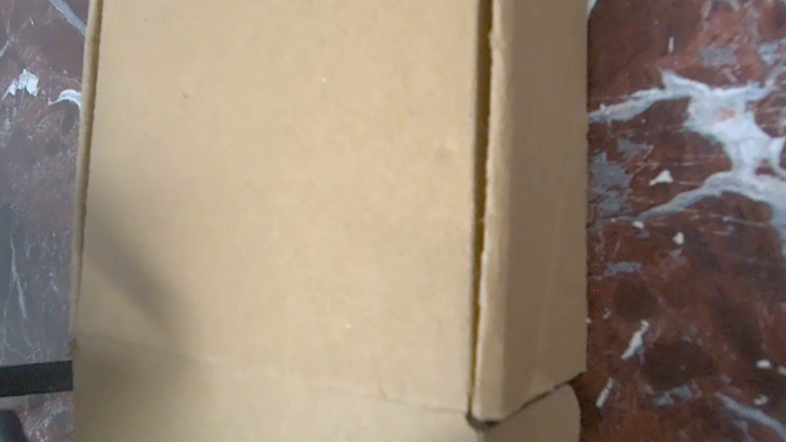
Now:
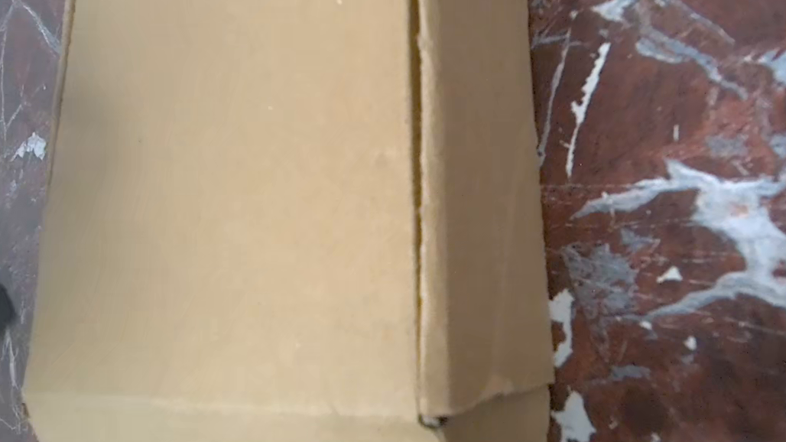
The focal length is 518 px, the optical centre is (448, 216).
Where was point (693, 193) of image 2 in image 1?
[685, 101]
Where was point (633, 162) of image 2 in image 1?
[630, 74]
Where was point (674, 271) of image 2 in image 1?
[666, 174]
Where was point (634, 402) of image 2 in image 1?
[626, 294]
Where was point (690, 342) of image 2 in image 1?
[678, 238]
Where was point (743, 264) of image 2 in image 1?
[729, 165]
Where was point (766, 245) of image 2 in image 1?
[750, 146]
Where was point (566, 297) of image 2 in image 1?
hidden
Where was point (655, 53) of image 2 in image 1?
out of view
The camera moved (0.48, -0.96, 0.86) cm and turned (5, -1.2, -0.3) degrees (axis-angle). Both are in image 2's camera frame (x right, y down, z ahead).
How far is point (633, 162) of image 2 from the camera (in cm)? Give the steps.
In image 1: (630, 74)
Lens distortion: small, but non-square pixels can throw off triangulation
Depth ~ 12.2 cm
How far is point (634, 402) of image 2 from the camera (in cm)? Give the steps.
In image 1: (626, 294)
Lens distortion: small, but non-square pixels can throw off triangulation
Depth ~ 11.4 cm
